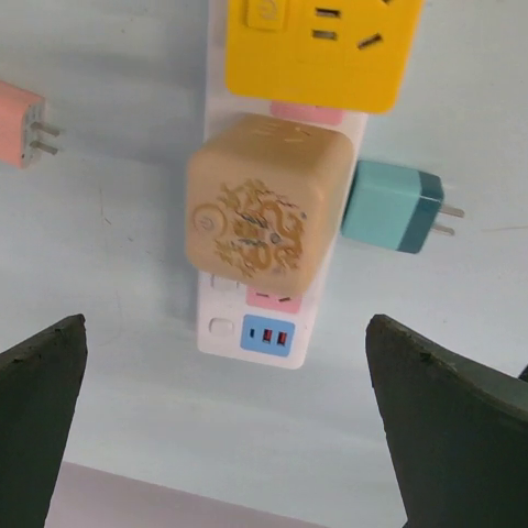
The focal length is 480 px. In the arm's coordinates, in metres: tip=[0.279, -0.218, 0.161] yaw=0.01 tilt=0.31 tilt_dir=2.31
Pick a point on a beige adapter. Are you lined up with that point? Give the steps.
Beige adapter: at (271, 167)
Spot straight below the gripper: (253, 236)
Gap right in the picture: about 0.005 m
Gap up in the picture: about 0.028 m
Picture right, in the arm's axes = (cos(yaw), sin(yaw)) = (cos(0.01), sin(0.01)) = (1.000, 0.010)
Picture up, in the arm's axes = (-sin(yaw), cos(yaw)) = (-0.010, 1.000)
Move = gap right * picture right + gap up * picture up = 0.005 * (1.000, 0.010) + 0.028 * (-0.010, 1.000) = (0.005, 0.028) m
New position = tip + move = (0.279, -0.218) + (0.005, 0.028) = (0.284, -0.190) m
Length of the move = sqrt(0.005^2 + 0.028^2) = 0.028 m
Lined up (within 0.02 m)? 0.028 >= 0.02, so no
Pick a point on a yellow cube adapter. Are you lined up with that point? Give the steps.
Yellow cube adapter: at (316, 54)
Spot straight below the gripper: (253, 236)
Gap right in the picture: about 0.018 m
Gap up in the picture: about 0.067 m
Picture right, in the arm's axes = (cos(yaw), sin(yaw)) = (cos(0.01), sin(0.01)) = (1.000, 0.010)
Picture up, in the arm's axes = (-sin(yaw), cos(yaw)) = (-0.010, 1.000)
Move = gap right * picture right + gap up * picture up = 0.018 * (1.000, 0.010) + 0.067 * (-0.010, 1.000) = (0.017, 0.067) m
New position = tip + move = (0.279, -0.218) + (0.017, 0.067) = (0.296, -0.151) m
Length of the move = sqrt(0.017^2 + 0.067^2) = 0.069 m
Lined up (within 0.02 m)? 0.069 >= 0.02, so no
